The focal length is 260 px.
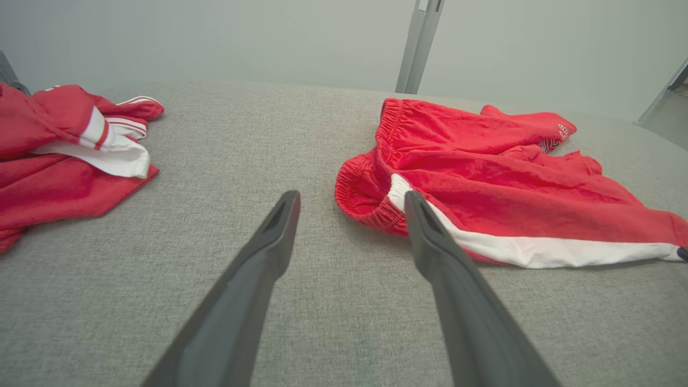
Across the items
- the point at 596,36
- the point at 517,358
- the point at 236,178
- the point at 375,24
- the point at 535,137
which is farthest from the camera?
the point at 596,36

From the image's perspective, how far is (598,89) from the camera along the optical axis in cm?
86.5

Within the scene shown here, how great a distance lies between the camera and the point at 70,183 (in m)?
0.177

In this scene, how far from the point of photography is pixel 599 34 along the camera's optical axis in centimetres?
74.5

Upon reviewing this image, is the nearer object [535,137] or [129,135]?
[129,135]

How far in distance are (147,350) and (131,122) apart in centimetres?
21.7

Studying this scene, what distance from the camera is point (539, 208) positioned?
0.199 meters

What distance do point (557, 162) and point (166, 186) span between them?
379 mm

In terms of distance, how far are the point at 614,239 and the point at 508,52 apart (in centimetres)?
73.0

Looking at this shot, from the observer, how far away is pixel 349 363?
0.141m

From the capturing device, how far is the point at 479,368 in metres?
0.052

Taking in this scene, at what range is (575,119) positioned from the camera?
0.457 m

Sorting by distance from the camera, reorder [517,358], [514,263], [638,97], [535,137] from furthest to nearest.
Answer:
[638,97] > [535,137] > [514,263] > [517,358]

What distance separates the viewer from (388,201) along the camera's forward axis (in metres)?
0.166

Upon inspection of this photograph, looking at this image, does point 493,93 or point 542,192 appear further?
point 493,93

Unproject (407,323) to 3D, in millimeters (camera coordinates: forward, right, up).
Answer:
(158, 38, -85)

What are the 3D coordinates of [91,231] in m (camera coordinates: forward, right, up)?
(0.171, -0.172, -0.033)

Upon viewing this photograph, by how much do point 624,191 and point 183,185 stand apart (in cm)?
41.7

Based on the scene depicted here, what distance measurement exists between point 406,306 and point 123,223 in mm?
200

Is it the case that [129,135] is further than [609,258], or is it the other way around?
[129,135]

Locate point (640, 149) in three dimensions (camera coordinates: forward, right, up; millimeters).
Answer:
(393, 466, 53)

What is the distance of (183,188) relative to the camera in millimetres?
209

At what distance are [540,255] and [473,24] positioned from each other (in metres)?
0.706
